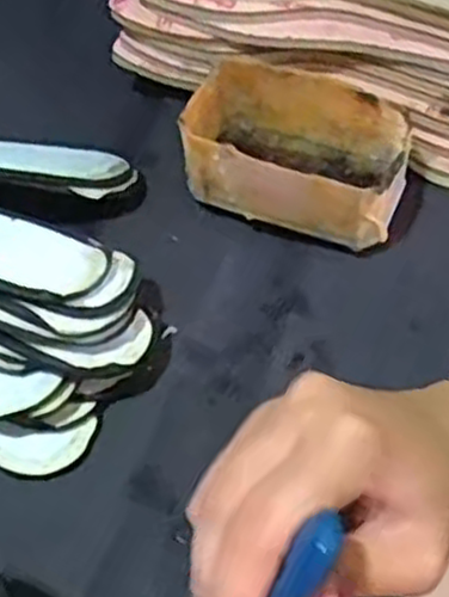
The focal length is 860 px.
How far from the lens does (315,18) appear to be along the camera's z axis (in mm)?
509

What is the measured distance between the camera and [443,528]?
0.260m

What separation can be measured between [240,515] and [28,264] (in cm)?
24.2

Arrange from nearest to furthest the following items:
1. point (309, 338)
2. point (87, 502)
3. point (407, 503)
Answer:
point (407, 503) → point (87, 502) → point (309, 338)

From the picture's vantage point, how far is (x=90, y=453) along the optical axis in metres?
0.452

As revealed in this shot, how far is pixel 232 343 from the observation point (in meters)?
0.486

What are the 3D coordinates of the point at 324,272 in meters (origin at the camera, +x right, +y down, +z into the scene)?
(0.059, -0.015, 0.504)

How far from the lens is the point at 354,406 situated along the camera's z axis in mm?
259

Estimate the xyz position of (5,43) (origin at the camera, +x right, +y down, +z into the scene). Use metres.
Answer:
(-0.169, -0.197, 0.667)

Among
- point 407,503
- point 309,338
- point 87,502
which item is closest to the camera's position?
point 407,503

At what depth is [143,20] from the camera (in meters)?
0.547

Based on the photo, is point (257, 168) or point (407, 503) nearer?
point (407, 503)

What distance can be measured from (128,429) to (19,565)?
8.8cm

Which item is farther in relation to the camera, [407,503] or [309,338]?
[309,338]

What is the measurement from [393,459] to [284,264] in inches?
10.21

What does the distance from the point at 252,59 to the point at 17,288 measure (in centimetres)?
21.3

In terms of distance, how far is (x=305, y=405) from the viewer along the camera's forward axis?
0.852 ft

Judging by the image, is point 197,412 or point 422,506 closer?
point 422,506

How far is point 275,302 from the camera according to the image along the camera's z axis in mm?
496

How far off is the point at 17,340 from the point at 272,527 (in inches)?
9.32

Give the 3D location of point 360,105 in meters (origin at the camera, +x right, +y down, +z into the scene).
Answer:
(0.079, -0.113, 0.500)

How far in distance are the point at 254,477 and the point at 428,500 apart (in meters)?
0.056

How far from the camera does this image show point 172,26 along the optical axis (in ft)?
1.763
